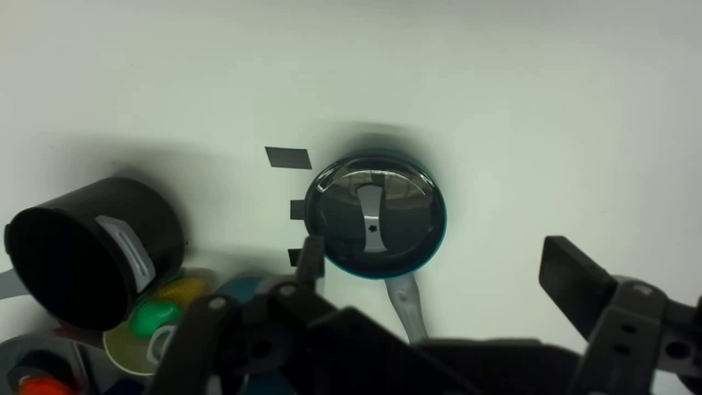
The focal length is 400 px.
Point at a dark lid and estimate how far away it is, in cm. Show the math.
Location: (351, 230)
Endpoints: (338, 160), (416, 269)
Apparent span = √((416 - 338)² + (269 - 160)²) = 134 px
Real span ≈ 11.4 cm
Distance = focal length × real span / apparent span = 400 × 11.4 / 134 = 34.0 cm
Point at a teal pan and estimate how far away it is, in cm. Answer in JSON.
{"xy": [405, 306], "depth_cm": 35.8}
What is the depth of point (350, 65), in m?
0.31
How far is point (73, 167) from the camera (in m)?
0.38
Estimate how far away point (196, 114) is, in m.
0.34
